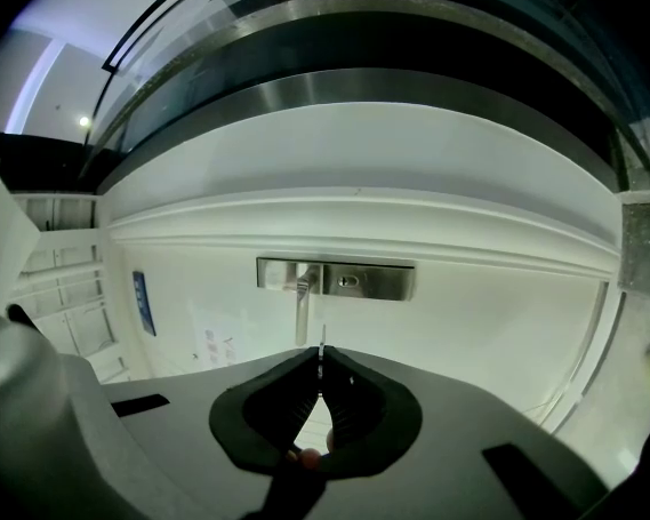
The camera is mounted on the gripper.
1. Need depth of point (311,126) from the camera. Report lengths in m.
Looks like 0.283 m.
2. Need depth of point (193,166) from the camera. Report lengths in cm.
It's 34.7 cm away.
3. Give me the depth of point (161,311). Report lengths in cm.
About 48.5 cm.
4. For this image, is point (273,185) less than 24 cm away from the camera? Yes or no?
No
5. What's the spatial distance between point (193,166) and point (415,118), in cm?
Somewhere around 51.3 cm.
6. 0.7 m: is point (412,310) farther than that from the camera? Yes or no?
No
